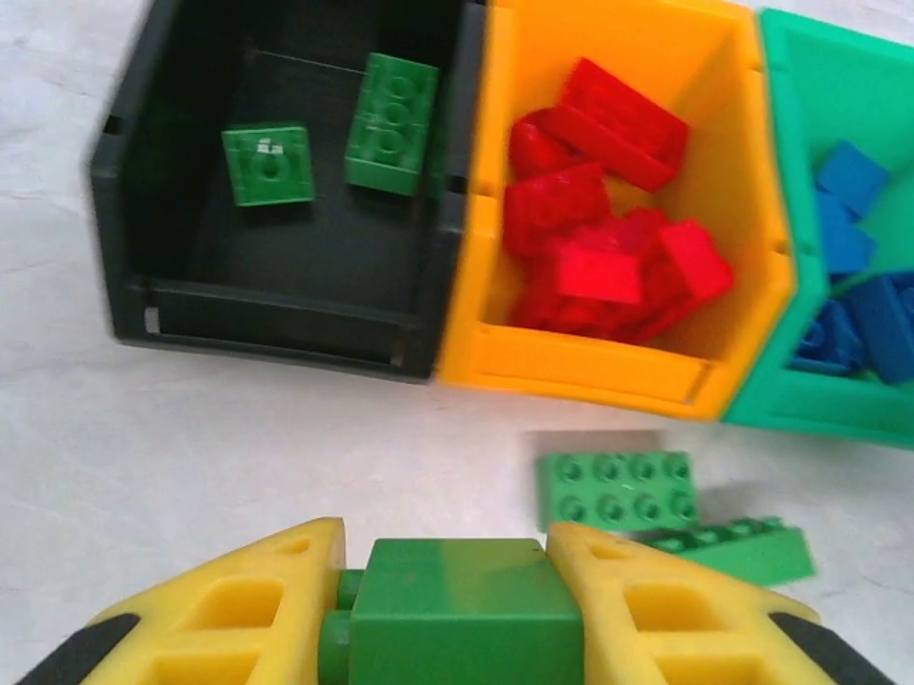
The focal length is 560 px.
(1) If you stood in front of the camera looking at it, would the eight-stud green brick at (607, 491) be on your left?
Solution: yes
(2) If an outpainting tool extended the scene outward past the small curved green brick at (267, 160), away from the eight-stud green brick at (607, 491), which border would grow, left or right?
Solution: left
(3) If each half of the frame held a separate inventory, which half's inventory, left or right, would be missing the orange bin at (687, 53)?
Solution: left
